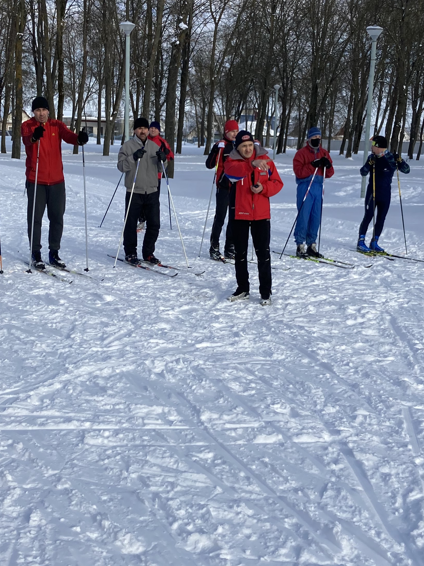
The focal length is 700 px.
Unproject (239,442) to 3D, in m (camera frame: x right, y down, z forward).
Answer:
(0.16, 0.96, 4.19)

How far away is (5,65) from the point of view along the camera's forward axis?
38.4m

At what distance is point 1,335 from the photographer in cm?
622

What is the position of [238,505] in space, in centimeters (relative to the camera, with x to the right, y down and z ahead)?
(13, 110, 346)

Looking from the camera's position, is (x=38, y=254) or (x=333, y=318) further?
(x=38, y=254)

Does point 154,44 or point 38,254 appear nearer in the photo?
point 38,254

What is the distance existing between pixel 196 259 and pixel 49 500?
6.96 meters

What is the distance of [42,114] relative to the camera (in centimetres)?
882

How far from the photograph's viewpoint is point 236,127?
9454 mm

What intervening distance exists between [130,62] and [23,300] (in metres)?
30.6

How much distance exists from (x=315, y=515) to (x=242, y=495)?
384mm

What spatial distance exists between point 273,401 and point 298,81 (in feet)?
140

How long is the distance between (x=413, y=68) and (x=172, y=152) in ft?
103

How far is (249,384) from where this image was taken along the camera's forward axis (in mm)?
5207

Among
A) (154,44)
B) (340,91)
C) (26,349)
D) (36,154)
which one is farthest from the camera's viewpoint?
(340,91)

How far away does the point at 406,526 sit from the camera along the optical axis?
331cm

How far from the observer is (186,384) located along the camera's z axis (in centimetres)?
516

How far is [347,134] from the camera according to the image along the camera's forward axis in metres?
38.8

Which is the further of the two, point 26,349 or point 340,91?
point 340,91

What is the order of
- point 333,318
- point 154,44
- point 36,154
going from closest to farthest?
point 333,318, point 36,154, point 154,44

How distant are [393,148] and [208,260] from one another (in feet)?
60.1

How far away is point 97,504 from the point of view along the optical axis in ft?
11.2

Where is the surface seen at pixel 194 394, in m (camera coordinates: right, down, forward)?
(-0.12, 0.79, 4.97)
